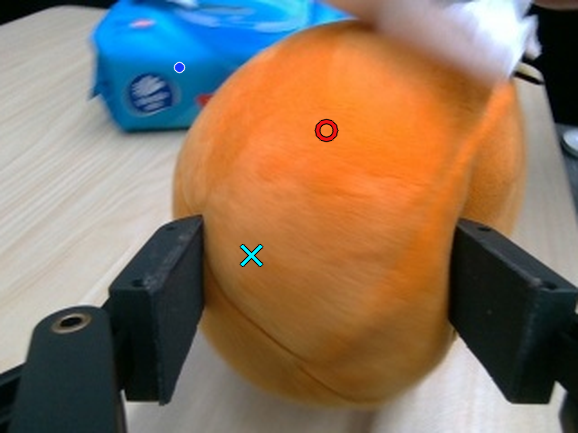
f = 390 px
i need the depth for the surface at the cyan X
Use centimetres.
8.2 centimeters
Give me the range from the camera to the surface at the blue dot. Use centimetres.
25.2 centimeters
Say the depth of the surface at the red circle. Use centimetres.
9.8 centimeters
